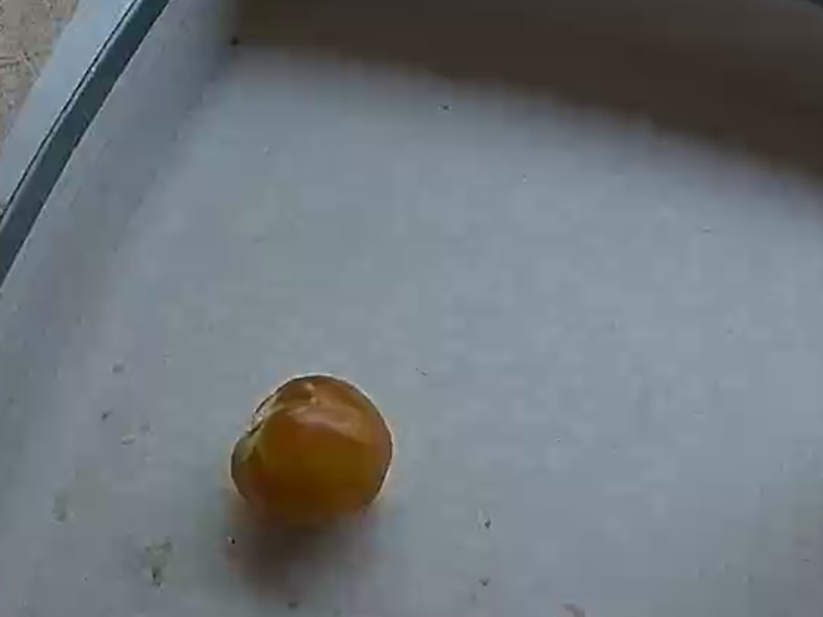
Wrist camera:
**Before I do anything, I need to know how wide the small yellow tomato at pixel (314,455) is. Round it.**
2cm

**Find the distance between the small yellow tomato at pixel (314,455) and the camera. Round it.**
12cm

